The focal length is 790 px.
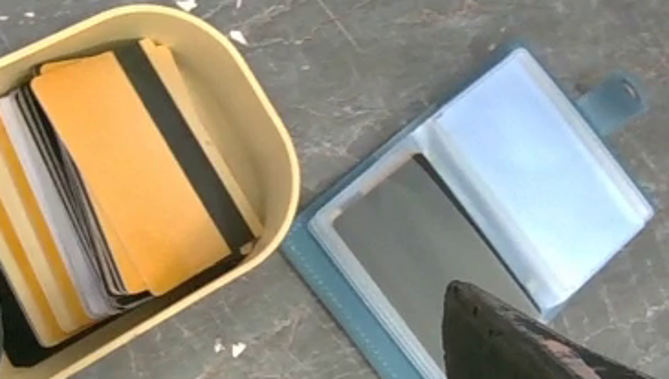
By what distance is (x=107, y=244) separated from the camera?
10.03 inches

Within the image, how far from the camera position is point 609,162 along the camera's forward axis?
36.6cm

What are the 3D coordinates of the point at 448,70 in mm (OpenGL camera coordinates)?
(50, 54, -369)

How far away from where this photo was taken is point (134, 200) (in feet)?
0.869

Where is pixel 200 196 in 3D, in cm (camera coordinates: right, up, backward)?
(-4.9, -0.3, -28.2)

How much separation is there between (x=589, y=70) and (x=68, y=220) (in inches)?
10.31

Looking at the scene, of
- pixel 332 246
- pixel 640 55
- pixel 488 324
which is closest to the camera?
pixel 488 324

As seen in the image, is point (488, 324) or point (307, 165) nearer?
point (488, 324)

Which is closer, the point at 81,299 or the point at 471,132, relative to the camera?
the point at 81,299

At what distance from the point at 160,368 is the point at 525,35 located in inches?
9.10

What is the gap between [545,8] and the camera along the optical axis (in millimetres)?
399

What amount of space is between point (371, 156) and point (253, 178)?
0.205 feet

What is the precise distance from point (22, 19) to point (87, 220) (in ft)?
0.314

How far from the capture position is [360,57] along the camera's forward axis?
353 mm

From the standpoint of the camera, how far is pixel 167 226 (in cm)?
26.9

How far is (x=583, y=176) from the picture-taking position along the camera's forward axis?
1.185ft

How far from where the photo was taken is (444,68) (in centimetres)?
36.8

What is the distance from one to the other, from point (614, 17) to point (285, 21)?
0.175 meters

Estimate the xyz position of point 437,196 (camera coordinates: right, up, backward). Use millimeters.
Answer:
(41, -3, -334)

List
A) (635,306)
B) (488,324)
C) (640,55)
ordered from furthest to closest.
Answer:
(640,55), (635,306), (488,324)

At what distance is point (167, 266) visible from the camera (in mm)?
264

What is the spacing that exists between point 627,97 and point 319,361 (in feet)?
0.591

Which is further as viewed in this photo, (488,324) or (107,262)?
(107,262)
